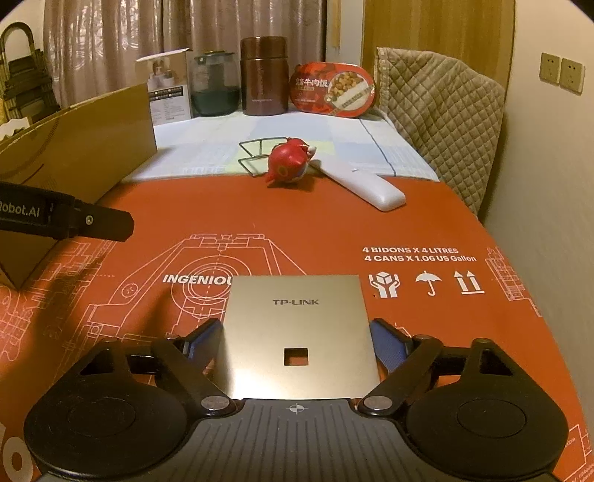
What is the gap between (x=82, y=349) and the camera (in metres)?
0.14

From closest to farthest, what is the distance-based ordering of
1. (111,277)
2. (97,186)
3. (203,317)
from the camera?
(203,317)
(111,277)
(97,186)

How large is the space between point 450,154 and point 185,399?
0.83m

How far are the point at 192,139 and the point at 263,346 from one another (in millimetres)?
454

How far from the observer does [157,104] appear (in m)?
0.54

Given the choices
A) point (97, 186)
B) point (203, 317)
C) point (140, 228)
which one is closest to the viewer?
point (203, 317)

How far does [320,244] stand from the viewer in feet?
0.75

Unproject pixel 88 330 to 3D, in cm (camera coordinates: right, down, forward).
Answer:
(-15.0, 5.4, 15.3)

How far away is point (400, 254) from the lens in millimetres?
220

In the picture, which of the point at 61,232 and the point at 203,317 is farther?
the point at 203,317

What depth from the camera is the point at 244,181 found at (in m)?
0.32

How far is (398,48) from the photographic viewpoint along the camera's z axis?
54.3 cm

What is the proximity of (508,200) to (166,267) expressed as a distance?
92.8cm

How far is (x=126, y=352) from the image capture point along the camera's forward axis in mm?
79

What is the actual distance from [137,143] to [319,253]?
0.35 m

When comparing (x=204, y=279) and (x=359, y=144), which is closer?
(x=204, y=279)

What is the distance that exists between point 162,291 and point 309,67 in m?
0.60

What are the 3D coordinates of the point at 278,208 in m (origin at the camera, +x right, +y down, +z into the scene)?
(-0.017, -0.047, 0.272)

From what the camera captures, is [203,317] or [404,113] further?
[404,113]

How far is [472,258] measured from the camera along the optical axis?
215 mm

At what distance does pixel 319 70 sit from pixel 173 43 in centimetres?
111.1

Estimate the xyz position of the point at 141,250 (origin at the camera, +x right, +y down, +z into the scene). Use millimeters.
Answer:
(-140, -6, 222)

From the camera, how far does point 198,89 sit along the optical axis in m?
0.54
